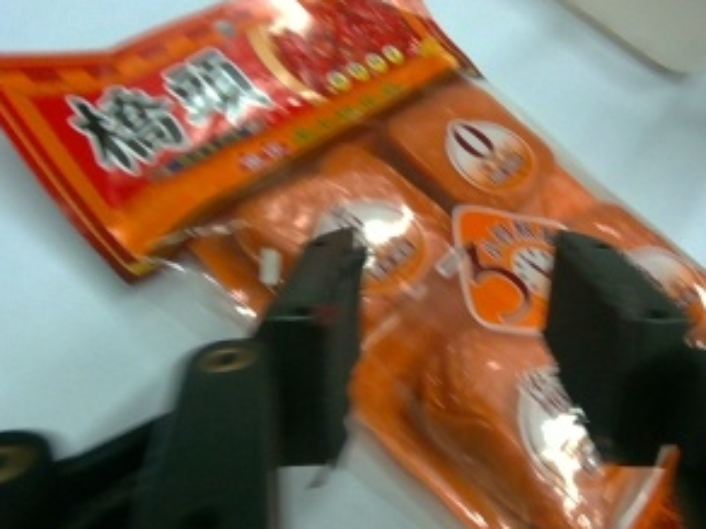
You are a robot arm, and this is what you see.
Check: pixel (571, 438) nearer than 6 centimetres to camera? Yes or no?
No
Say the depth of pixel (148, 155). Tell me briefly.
Approximately 18.1 centimetres.
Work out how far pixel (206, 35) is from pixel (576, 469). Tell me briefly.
20.1 centimetres
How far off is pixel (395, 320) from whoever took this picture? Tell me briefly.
Maybe 15.9 centimetres.
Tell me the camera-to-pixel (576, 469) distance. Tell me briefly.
14.2 centimetres from the camera.
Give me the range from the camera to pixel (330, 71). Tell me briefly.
Roughly 20.9 centimetres from the viewpoint.
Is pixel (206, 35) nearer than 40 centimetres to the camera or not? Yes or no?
Yes
